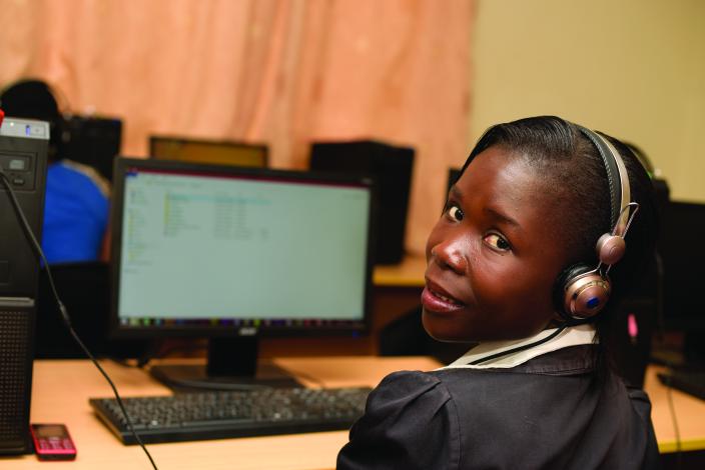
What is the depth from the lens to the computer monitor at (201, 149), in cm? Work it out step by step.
Opposite edges: (149, 147), (268, 156)
True span parallel to the image plane ≈ 38.3 cm
Apparent span = sqrt((268 - 149)^2 + (156 - 147)^2) = 119 px
Focal length ≈ 840 px
Depth = focal length * true span / apparent span = 840 * 38.3 / 119 = 270.4 cm
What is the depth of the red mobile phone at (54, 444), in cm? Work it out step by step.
Opposite edges: (32, 443), (74, 444)
True span parallel to the image plane ≈ 6.0 cm
Apparent span = sqrt((74 - 32)^2 + (444 - 443)^2) = 42 px
Depth = focal length * true span / apparent span = 840 * 6.0 / 42 = 120.0 cm
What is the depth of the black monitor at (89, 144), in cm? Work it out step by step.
Opposite edges: (107, 117), (107, 180)
True span parallel to the image plane ≈ 19.4 cm
Apparent span = 180 - 117 = 63 px
Depth = focal length * true span / apparent span = 840 * 19.4 / 63 = 258.7 cm
